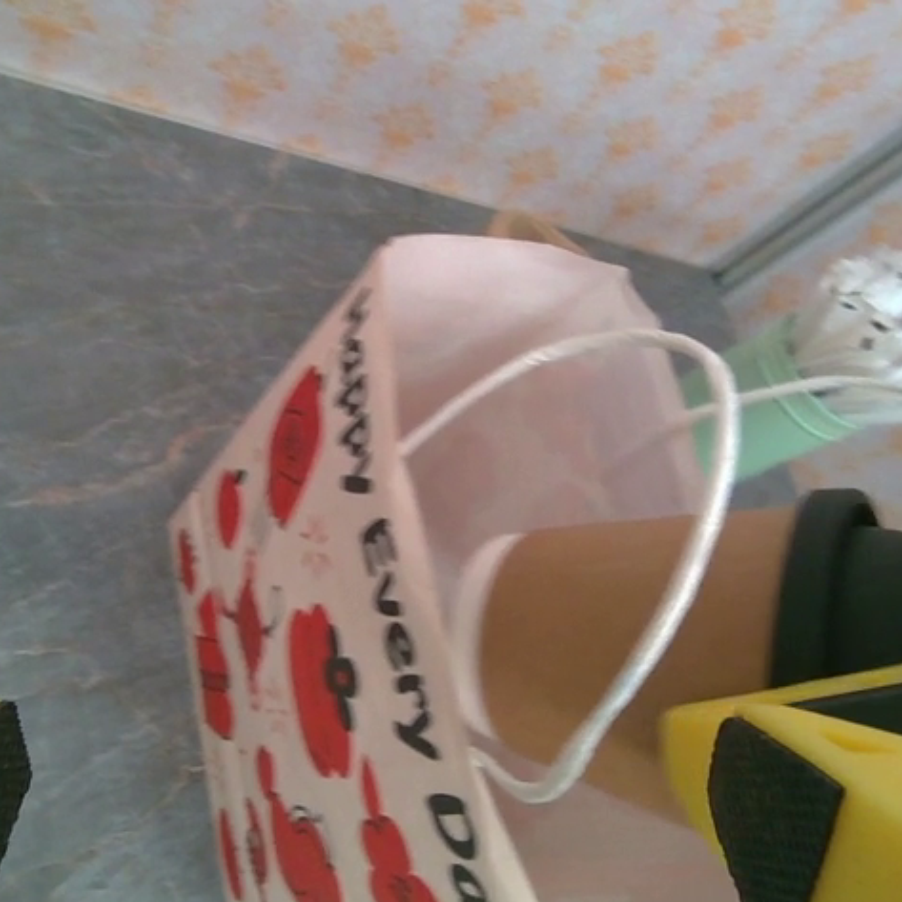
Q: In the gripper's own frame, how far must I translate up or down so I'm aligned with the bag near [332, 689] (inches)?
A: 3.8 down
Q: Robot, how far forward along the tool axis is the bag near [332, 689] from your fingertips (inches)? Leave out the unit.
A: 4.4
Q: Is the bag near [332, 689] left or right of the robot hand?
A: left
